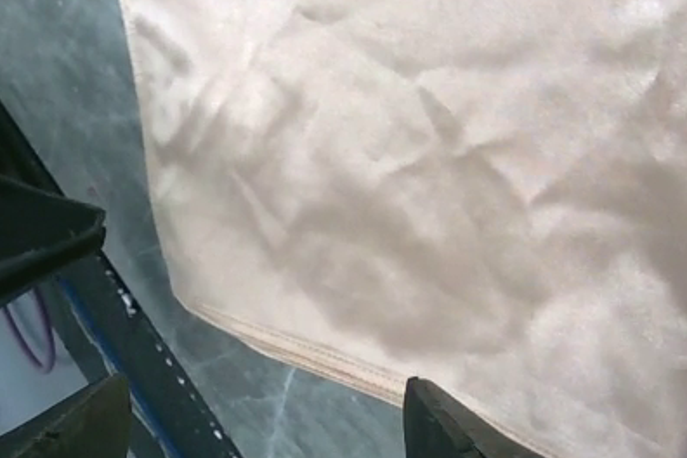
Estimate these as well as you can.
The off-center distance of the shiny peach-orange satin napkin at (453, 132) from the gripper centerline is 53 millimeters right.
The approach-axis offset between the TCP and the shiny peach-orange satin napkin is 87 millimeters.
